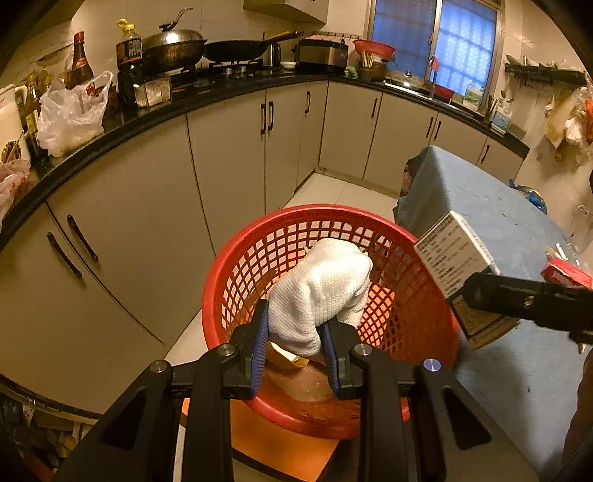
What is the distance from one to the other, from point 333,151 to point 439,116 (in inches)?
31.71

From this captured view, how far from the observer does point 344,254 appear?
10.6 centimetres

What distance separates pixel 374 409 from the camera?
0.048 m

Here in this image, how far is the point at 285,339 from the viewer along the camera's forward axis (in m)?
0.092

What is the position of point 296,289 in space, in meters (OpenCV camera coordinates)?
(0.001, 0.017, 0.092)

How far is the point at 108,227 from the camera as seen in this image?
372 millimetres

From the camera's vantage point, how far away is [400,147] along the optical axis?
4.222 ft

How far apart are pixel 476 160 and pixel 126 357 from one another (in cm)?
202.0

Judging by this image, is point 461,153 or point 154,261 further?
point 461,153

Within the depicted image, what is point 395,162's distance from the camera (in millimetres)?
1373

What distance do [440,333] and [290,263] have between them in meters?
0.175

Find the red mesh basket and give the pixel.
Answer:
(418, 326)

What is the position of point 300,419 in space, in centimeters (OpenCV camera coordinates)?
(0.3, 9.8, 10.2)

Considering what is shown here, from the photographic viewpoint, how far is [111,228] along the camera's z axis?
0.380 metres

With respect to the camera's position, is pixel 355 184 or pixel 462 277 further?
pixel 355 184

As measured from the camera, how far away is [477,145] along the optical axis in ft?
3.236

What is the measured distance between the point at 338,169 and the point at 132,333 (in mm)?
1610

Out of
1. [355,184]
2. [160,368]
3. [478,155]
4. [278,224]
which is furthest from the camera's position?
[355,184]
